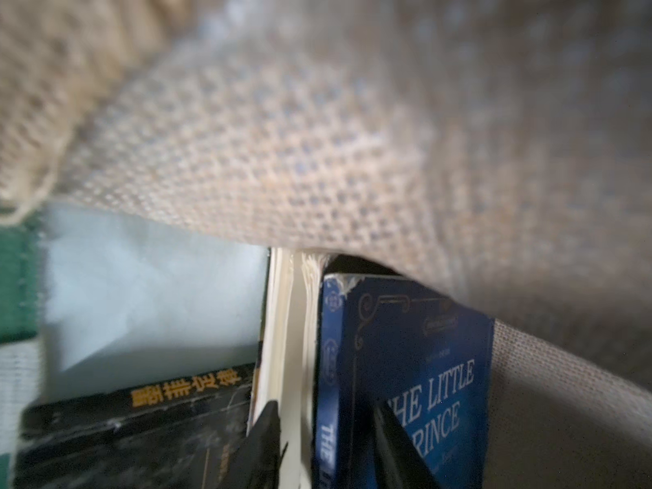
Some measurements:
In gripper terms, how much left/right and up/down until the tool tip points at the dark blue book located at [406, 345]?

For a straight-on approach to the dark blue book located at [406, 345], shift the end effector 3.3 centimeters right and 1.3 centimeters up.

Along the approach direction, how far must the gripper still advance to reach the dark blue book located at [406, 345]?

Along the gripper's pointing direction, the dark blue book located at [406, 345] lies ahead of the fingertips by 1.4 centimeters.

